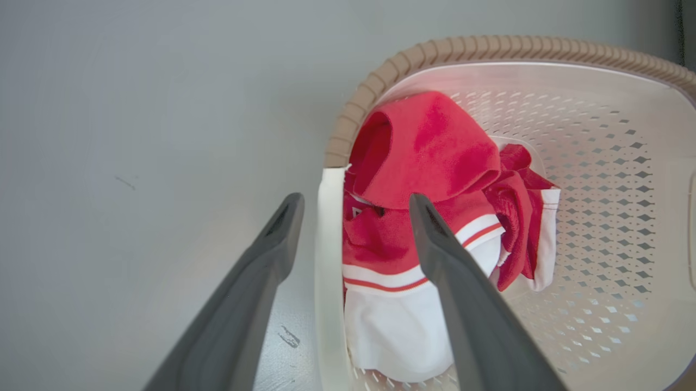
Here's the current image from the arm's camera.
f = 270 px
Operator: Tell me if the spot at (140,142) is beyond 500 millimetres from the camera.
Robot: No
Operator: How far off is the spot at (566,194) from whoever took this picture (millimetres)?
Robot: That's 243 millimetres.
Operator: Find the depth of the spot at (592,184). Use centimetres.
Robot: Its depth is about 22.4 centimetres.
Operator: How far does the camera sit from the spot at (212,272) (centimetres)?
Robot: Around 24.3 centimetres.
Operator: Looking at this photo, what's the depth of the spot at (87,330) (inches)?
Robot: That's 8.6 inches.
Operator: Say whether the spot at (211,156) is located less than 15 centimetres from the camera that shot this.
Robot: No
